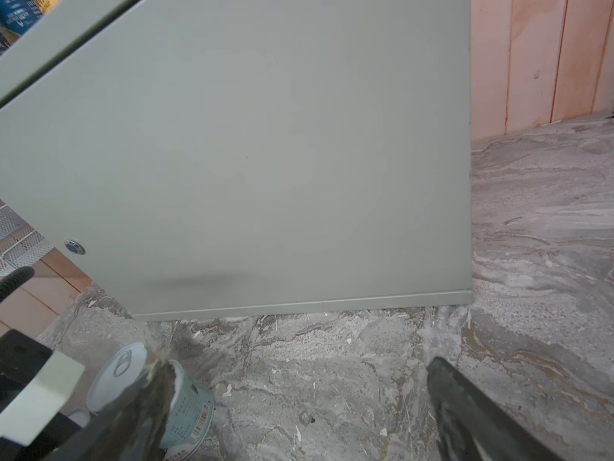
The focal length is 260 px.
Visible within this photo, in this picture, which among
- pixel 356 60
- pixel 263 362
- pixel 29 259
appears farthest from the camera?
pixel 29 259

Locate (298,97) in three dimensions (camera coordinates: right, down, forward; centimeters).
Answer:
(-0.6, -8.5, 17.4)

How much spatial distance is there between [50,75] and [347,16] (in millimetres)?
237

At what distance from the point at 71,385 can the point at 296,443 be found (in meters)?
0.19

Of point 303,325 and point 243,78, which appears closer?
point 243,78

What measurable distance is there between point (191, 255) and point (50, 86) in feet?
0.62

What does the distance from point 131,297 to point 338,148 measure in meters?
0.41

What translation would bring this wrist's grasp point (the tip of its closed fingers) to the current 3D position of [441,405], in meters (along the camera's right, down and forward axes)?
(0.050, 0.007, -0.005)

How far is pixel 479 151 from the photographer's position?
47.6 cm

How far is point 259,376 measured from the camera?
30.5cm

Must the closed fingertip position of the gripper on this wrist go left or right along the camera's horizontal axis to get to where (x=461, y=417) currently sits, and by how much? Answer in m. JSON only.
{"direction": "right", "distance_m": 0.051}

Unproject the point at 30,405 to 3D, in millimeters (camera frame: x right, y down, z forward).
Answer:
(-140, 83, 125)

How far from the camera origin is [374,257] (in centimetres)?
26.5

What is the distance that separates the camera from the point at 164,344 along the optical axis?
0.40 meters

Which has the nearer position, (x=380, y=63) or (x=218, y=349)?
(x=380, y=63)

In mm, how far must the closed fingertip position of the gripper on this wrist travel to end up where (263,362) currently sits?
249

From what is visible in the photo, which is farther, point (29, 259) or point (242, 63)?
point (29, 259)

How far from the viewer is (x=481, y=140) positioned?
1.660 ft

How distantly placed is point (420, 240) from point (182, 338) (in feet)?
1.21

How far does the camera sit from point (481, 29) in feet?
1.43

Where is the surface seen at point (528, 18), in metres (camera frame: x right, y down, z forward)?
(0.350, -0.314, 0.416)

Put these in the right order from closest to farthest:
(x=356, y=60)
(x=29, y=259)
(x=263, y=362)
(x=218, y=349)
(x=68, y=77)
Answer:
(x=356, y=60) → (x=68, y=77) → (x=263, y=362) → (x=218, y=349) → (x=29, y=259)

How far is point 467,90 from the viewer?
16.2cm

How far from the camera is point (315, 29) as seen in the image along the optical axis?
0.15m

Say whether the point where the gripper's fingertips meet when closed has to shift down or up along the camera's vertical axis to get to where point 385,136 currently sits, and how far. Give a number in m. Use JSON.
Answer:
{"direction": "up", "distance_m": 0.112}

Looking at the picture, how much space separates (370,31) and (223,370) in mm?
360

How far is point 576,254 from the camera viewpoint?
0.28 metres
